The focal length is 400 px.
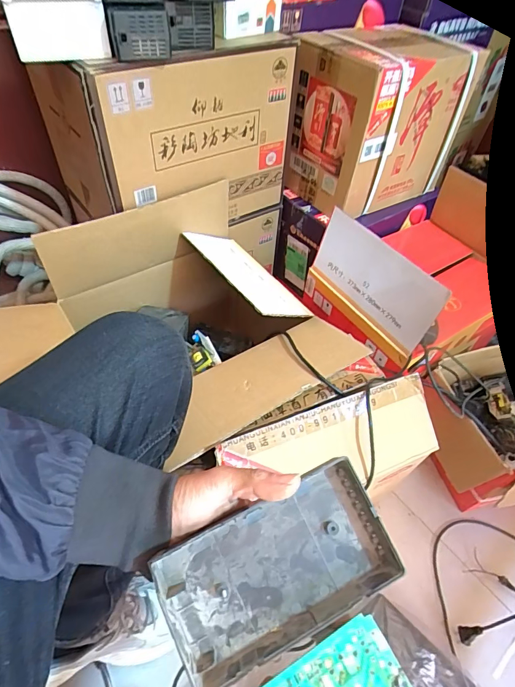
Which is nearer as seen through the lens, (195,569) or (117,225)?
(195,569)

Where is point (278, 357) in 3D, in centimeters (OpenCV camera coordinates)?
(3.4, 2.4, 64.4)

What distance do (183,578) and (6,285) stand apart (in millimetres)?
1067

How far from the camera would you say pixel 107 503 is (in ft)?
0.98

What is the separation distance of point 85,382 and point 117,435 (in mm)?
55

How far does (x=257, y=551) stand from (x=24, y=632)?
0.18 m

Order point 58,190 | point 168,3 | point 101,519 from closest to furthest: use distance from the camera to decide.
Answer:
1. point 101,519
2. point 168,3
3. point 58,190

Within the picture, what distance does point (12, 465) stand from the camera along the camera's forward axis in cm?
27.5

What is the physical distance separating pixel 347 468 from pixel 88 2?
62.8 cm

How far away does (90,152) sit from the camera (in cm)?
68.3

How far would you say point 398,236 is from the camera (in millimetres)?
941

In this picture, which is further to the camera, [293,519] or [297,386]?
[297,386]

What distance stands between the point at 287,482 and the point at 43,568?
0.582ft

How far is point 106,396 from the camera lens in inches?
14.03

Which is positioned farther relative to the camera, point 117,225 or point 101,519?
point 117,225

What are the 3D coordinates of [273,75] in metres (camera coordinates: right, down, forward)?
(0.029, -0.474, 0.701)

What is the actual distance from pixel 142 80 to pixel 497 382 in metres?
0.85

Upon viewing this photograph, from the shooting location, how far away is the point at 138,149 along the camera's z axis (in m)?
0.65

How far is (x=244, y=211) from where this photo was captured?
0.88 metres

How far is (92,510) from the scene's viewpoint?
0.962ft

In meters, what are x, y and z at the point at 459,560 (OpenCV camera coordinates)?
(0.375, 0.403, 0.735)

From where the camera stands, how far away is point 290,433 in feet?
1.70

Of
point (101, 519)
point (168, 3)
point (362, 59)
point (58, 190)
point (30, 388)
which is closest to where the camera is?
point (101, 519)
